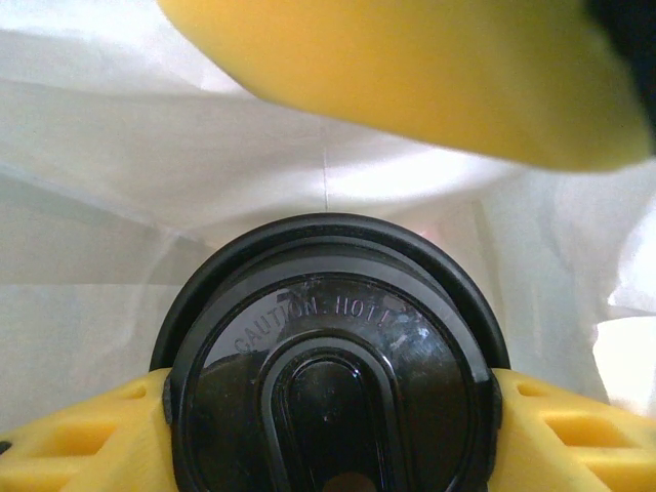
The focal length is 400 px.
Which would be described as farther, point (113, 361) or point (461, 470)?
point (113, 361)

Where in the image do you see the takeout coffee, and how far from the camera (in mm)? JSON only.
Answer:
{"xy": [328, 379], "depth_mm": 82}

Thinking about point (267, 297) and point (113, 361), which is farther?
point (113, 361)

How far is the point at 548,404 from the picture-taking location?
7.4cm

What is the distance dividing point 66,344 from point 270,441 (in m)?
0.14

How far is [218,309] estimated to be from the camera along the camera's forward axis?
8.3cm

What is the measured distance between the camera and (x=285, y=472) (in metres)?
0.08

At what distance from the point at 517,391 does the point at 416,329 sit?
2.3 centimetres

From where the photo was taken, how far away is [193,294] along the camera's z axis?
97 millimetres

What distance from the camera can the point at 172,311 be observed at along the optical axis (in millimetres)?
97

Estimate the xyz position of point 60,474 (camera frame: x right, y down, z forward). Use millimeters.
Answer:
(-38, 33, 57)

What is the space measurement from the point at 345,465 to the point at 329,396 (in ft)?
0.05

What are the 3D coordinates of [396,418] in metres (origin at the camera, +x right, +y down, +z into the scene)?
(0.014, 0.035, 0.082)

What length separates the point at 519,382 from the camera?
0.08 m

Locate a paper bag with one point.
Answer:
[154,205]

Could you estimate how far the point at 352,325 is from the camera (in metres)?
0.08

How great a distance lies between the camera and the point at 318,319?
8.3 centimetres

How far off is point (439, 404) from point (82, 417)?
68 mm

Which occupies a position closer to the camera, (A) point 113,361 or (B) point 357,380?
(B) point 357,380
